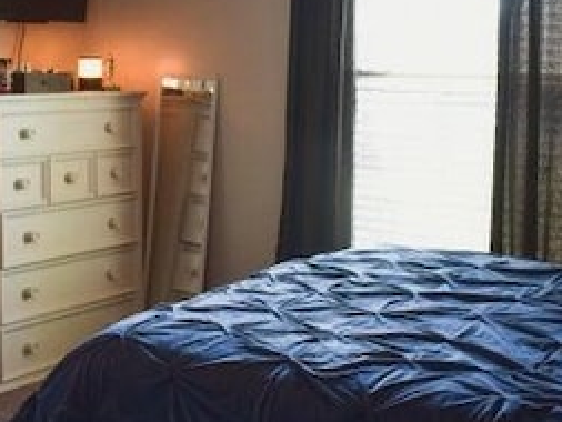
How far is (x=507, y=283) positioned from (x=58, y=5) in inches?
106

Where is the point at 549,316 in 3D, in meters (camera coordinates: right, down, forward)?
(0.70, 0.27, 2.63)

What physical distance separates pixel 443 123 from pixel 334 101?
1.54 ft

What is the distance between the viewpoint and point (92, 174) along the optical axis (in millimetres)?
4375

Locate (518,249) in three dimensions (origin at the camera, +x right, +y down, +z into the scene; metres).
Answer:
(0.92, 0.15, 3.87)

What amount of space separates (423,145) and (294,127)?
568mm

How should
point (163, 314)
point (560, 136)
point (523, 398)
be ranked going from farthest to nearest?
point (560, 136) → point (163, 314) → point (523, 398)

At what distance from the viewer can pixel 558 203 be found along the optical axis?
12.5 feet

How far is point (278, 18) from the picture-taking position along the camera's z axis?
4417mm

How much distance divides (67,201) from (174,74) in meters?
0.87

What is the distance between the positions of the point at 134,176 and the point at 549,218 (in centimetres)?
189

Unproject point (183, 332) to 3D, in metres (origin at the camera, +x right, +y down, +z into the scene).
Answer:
(-0.23, 0.29, 2.41)

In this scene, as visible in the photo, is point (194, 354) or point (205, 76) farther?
point (205, 76)

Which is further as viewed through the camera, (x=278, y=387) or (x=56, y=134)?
(x=56, y=134)

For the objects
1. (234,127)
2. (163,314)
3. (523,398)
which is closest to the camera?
(523,398)

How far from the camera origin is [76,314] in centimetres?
440

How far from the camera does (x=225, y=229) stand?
15.4 feet

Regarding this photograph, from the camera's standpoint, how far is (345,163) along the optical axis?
4270 millimetres

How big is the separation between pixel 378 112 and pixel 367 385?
7.59 feet

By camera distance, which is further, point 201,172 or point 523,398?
point 201,172

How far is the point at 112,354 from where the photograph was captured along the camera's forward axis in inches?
93.0

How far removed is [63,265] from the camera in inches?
170

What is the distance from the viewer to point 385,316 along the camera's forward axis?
8.59 ft
